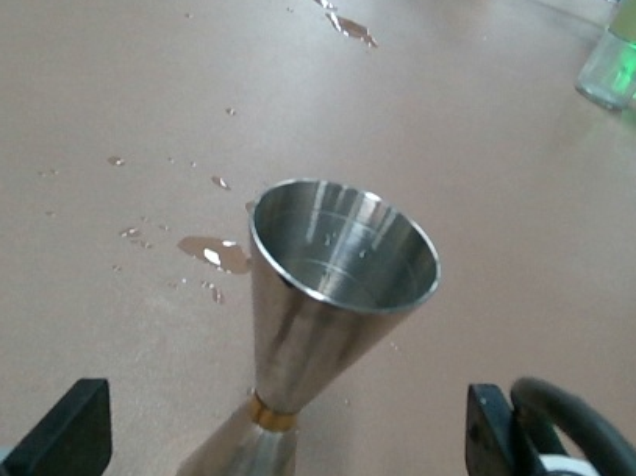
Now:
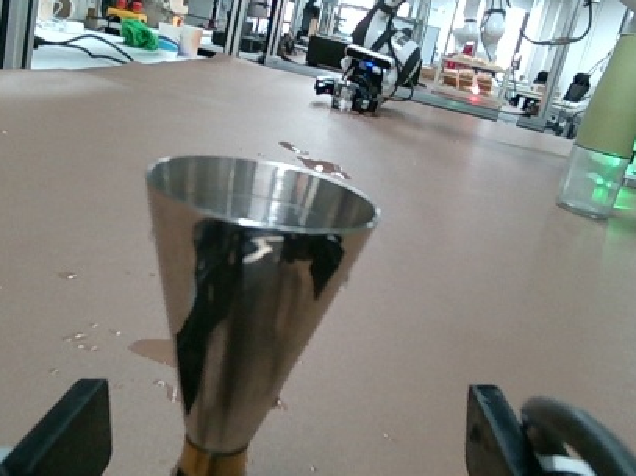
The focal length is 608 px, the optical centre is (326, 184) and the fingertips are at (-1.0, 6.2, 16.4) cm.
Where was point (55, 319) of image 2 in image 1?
[109, 211]
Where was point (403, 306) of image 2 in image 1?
[419, 210]
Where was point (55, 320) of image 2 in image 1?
[109, 213]
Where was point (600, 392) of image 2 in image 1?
[580, 318]
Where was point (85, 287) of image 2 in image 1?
[133, 176]
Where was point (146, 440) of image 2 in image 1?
[199, 342]
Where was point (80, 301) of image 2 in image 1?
[130, 192]
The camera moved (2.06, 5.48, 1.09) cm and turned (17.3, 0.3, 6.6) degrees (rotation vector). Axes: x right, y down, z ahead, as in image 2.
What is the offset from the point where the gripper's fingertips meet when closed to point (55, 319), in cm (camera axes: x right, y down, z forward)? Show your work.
Match in image 1: (109, 211)
Lens distortion: small
Corrected for the turn = (109, 211) rotated by (-17.3, -0.3, -6.6) degrees = (106, 431)
Disparity in y = 431 - 319 = 112 px
Pixels from centre = 431 - 184 = 247 px
Depth = (focal length × move down - pixels from centre × move ahead) / disparity = (608 × 5.48 - 247 × 1.09) / 112 = (3331.84 - 269.23) / 112 = 3062.61 / 112 = 27.3 cm
Right of the camera = (x - centre x) × depth / focal length = (55 - 326) × 27.3 / 608 = -12.2 cm
Down from the camera = (y - centre y) × depth / focal length = (319 - 184) × 27.3 / 608 = 6.1 cm
Offset = (right, down, depth) - fingertips = (-12.2, 6.1, 27.3) - (-1.0, 6.2, 16.4) = (-11.2, -0.1, 10.9) cm
Between the fingers? no
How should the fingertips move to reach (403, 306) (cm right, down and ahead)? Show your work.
Match in image 1: (419, 210)
Lens distortion: small
Corrected for the turn = (419, 210) rotated by (-17.3, -0.3, -6.6) degrees = (435, 390)
Disparity in y = 390 - 306 = 84 px
Pixels from centre = 390 - 184 = 206 px
Depth = (focal length × move down - pixels from centre × move ahead) / disparity = (608 × 5.48 - 206 × 1.09) / 84 = (3331.84 - 224.54) / 84 = 3107.3 / 84 = 37.0 cm
Right of the camera = (x - centre x) × depth / focal length = (403 - 326) × 37.0 / 608 = 4.7 cm
Down from the camera = (y - centre y) × depth / focal length = (306 - 184) × 37.0 / 608 = 7.4 cm
Offset = (right, down, depth) - fingertips = (4.7, 7.4, 37.0) - (-1.0, 6.2, 16.4) = (5.7, 1.2, 20.6) cm
Between the fingers? no
